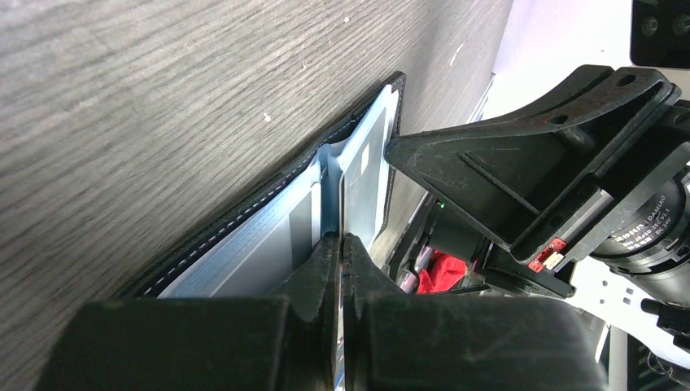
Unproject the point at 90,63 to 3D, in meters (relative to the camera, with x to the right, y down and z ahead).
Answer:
(-0.038, -0.020, 0.052)

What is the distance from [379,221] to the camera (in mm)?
213

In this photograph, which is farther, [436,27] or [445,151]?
[436,27]

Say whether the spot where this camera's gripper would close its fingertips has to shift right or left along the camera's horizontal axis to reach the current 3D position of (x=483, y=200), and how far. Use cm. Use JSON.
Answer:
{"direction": "right", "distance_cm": 7.4}

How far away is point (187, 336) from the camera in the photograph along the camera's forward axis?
0.031 meters

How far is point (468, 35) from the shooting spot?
283 millimetres

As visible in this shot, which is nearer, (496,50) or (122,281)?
(122,281)

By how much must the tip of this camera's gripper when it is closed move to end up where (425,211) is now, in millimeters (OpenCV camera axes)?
(89, -3, 229)

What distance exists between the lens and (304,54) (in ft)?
0.323

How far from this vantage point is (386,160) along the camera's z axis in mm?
175

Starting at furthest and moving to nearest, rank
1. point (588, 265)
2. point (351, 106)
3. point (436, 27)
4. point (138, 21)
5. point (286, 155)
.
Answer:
point (588, 265)
point (436, 27)
point (351, 106)
point (286, 155)
point (138, 21)

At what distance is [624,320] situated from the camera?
1.109 ft

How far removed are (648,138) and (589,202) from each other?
0.039 metres

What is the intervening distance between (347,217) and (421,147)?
0.055 m

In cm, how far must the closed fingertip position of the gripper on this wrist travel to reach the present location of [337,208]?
2.2

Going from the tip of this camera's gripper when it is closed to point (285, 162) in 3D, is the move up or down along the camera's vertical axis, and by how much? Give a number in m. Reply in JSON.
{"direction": "up", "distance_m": 0.029}

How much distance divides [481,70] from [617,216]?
32.1 centimetres

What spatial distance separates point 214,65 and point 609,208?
172 millimetres

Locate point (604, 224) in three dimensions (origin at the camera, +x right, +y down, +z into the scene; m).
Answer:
(0.119, 0.012, 0.159)

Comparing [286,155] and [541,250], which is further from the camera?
[541,250]

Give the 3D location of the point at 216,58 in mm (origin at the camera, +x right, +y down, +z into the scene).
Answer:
(-26, -29, 72)

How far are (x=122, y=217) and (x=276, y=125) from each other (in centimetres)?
4.6

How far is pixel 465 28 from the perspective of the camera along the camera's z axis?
0.875ft

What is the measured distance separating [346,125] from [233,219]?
6.1 centimetres

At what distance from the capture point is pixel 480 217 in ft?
0.599

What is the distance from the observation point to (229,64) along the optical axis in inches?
2.98

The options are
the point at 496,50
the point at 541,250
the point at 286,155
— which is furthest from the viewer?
the point at 496,50
